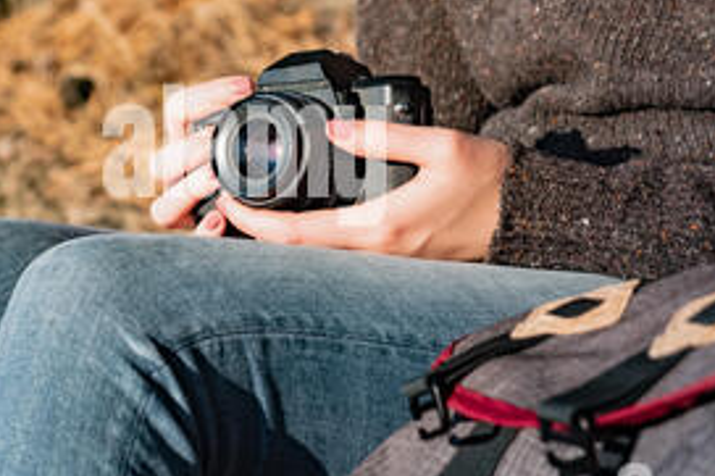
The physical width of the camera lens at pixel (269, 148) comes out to 6 cm.
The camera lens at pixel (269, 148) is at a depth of 109 cm.
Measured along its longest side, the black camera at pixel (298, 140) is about 16 cm.
